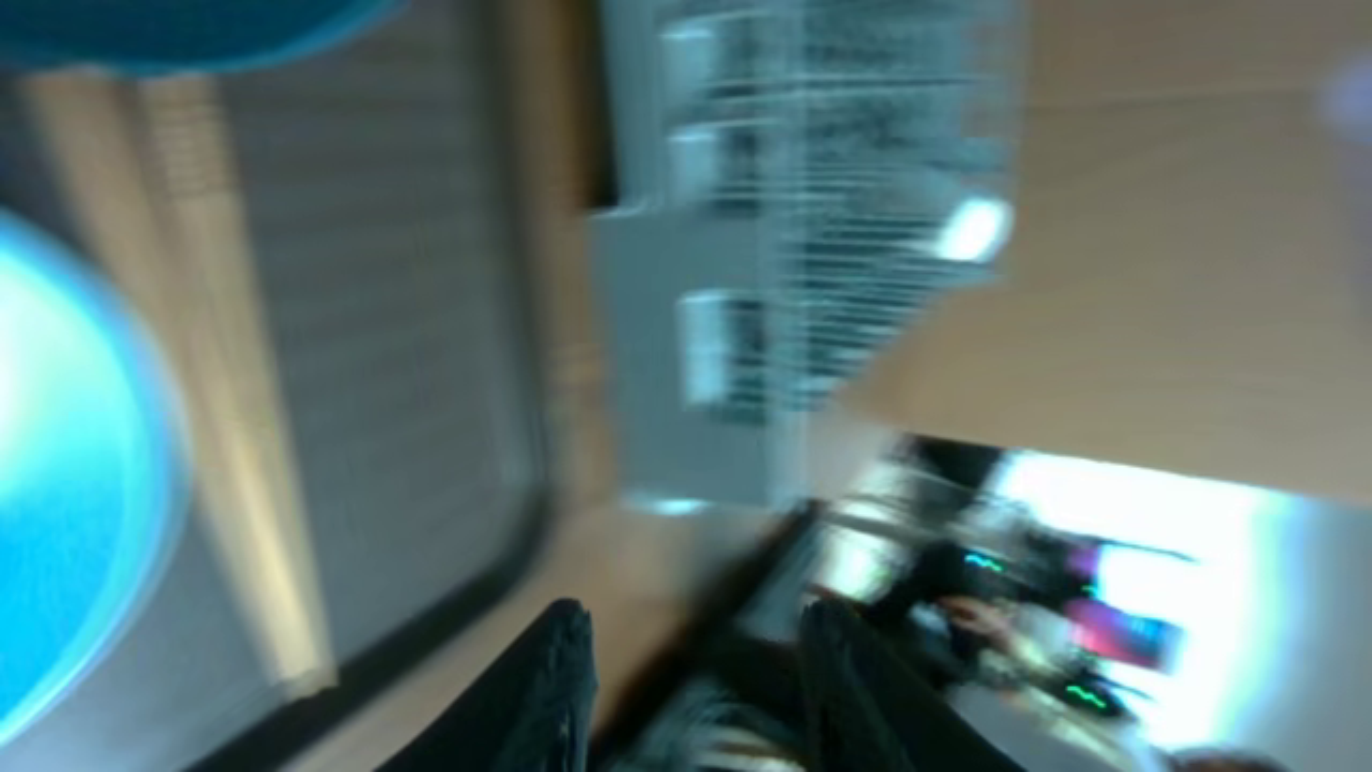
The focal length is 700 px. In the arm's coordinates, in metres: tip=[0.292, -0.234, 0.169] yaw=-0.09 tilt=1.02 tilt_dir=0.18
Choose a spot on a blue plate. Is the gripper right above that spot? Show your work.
Blue plate: pixel (93, 468)
Spot straight below the gripper: (133, 426)
Gap right in the image ≈ -0.019 m
Gap up in the image ≈ 0.000 m
Image right, in the arm's axes = (cos(yaw), sin(yaw)) = (cos(-0.09), sin(-0.09)) = (0.996, -0.090)
Image up, in the arm's axes = (-sin(yaw), cos(yaw)) = (0.090, 0.996)
Move = gap right · image right + gap up · image up = -0.019 · (0.996, -0.090) + 0.000 · (0.090, 0.996) = (-0.019, 0.002) m
Goal = tip + move = (0.292, -0.234) + (-0.019, 0.002) = (0.273, -0.232) m
Length of the move = √((-0.019)² + 0.002²) = 0.019 m
Lined up (within 0.02 m)? 0.019 < 0.02, so yes
